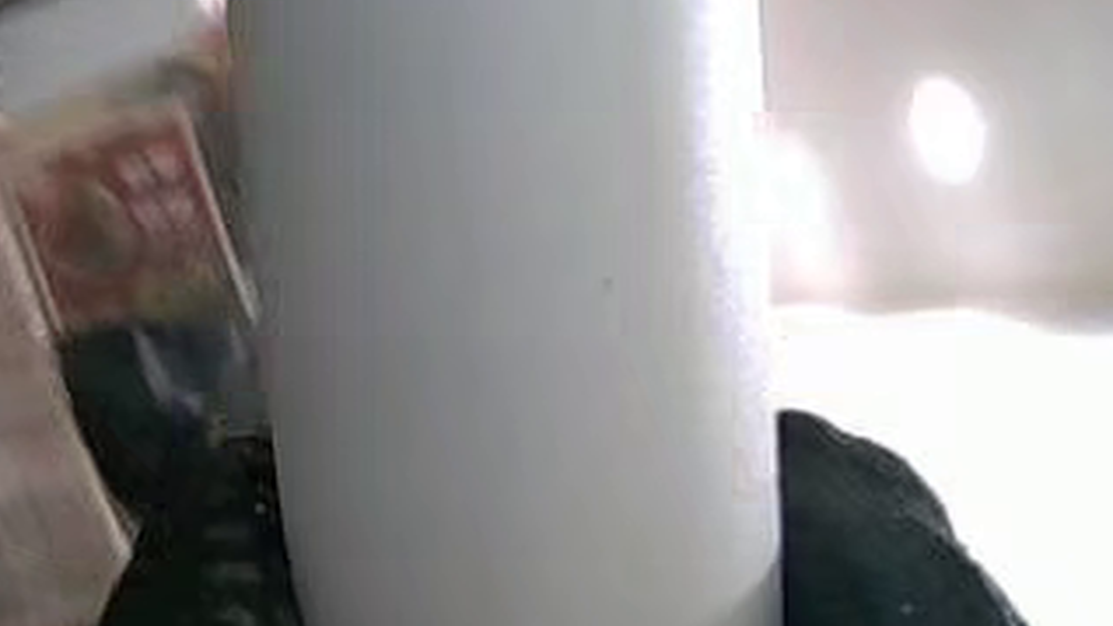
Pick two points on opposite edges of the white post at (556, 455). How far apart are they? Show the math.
Actual size ≈ 2.6 cm
Edges: (286, 469), (772, 445)
Size in pixels = √((772 − 286)² + (469 − 445)²) = 487 px
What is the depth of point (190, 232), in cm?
127.5
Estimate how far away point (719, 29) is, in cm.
7.1
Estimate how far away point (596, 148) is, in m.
0.068
